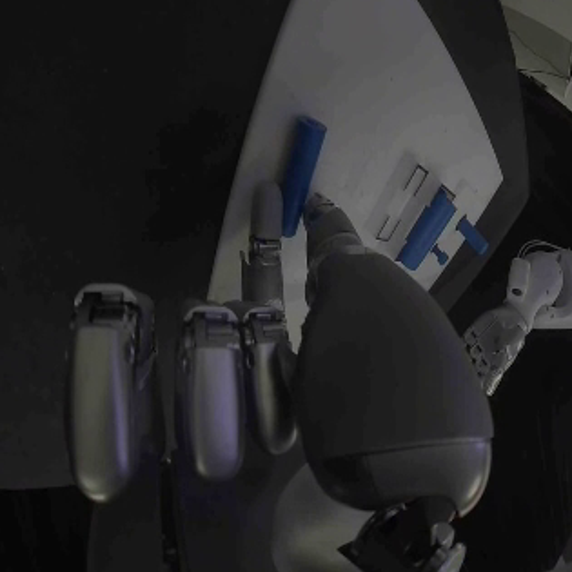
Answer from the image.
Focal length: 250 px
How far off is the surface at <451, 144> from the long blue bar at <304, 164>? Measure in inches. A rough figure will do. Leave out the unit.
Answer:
6
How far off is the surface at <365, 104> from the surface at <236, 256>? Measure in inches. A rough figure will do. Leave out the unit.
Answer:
4
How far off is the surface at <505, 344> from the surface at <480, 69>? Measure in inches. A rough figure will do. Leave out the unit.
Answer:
13
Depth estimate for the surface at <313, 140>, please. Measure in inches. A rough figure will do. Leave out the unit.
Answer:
4
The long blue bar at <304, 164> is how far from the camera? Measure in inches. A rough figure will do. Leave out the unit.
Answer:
4
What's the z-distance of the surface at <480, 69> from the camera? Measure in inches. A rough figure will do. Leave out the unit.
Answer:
5
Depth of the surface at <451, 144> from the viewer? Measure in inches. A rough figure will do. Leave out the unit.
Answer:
7
